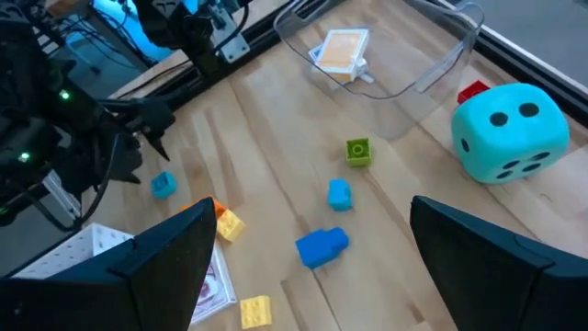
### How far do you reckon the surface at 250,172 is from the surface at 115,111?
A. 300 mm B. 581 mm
A

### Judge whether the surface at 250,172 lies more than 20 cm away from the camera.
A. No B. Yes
B

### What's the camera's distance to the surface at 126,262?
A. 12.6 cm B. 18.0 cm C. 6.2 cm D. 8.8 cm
C

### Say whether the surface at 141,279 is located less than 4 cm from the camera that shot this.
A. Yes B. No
B

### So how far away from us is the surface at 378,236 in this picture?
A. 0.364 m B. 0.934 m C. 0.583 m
A

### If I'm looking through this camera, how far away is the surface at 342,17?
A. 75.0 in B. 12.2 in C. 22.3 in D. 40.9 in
C

